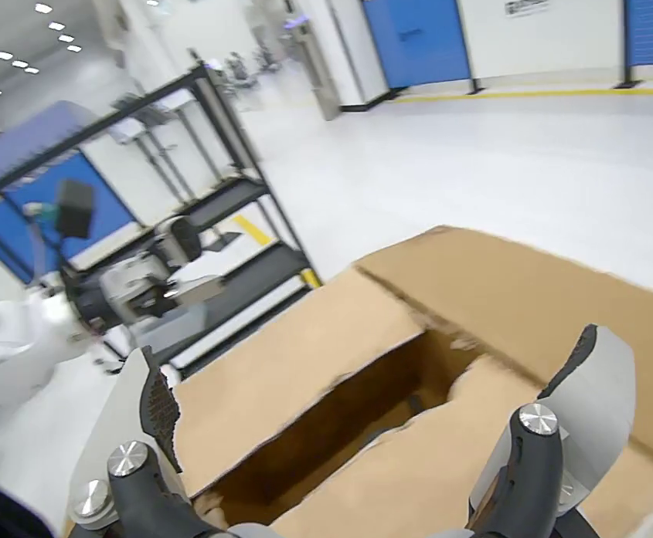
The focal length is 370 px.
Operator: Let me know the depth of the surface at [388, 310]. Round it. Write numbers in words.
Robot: Thirty-two centimetres
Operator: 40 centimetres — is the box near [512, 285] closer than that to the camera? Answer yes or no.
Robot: Yes
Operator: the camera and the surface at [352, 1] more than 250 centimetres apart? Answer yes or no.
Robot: Yes
